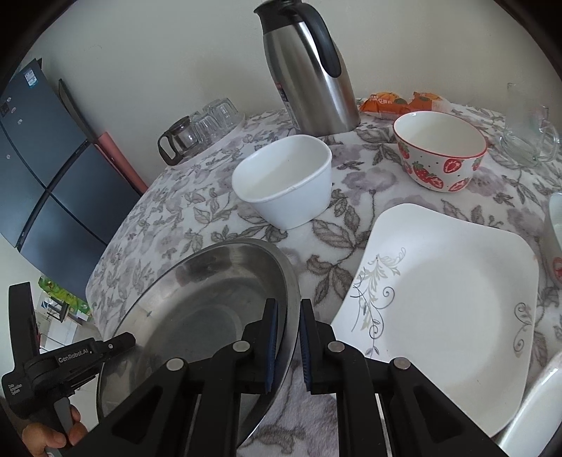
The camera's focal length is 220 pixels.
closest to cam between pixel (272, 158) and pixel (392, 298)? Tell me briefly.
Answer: Should be pixel (392, 298).
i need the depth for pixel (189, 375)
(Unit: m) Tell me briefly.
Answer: Its depth is about 0.065 meters.
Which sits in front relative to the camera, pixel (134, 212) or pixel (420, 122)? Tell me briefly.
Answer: Pixel (420, 122) sits closer.
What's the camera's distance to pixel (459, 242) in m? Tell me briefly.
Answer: Close to 0.141 meters.
